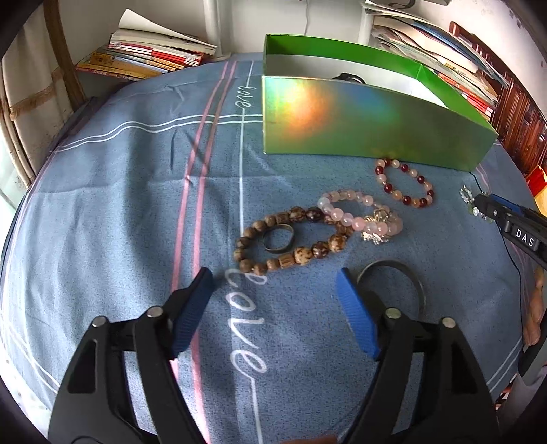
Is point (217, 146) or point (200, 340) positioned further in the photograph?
point (217, 146)

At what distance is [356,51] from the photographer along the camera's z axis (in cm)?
22.8

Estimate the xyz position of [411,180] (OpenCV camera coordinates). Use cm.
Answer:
(13.2, -3.5, 16.7)

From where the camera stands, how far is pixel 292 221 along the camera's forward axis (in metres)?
0.142

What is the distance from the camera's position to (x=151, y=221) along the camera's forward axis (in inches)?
5.52

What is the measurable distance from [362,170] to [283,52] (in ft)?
0.742

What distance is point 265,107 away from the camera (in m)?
0.135

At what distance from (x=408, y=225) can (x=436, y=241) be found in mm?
31

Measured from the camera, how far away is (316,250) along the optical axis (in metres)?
0.125

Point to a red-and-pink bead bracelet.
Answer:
(403, 183)

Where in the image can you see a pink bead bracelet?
(359, 215)

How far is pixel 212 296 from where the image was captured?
0.115m

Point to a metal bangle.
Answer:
[415, 280]

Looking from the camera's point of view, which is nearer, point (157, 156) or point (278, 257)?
point (278, 257)

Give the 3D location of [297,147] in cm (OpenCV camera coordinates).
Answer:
(2.0, -5.9, 17.0)

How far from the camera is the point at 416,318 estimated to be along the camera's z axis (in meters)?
0.104

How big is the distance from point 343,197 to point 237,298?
0.336 feet

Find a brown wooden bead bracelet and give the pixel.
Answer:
(291, 243)

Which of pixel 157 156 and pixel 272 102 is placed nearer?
pixel 272 102

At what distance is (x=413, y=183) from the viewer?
165mm

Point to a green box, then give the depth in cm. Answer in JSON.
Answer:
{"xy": [359, 123], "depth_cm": 14.4}

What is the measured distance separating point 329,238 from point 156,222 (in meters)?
0.124
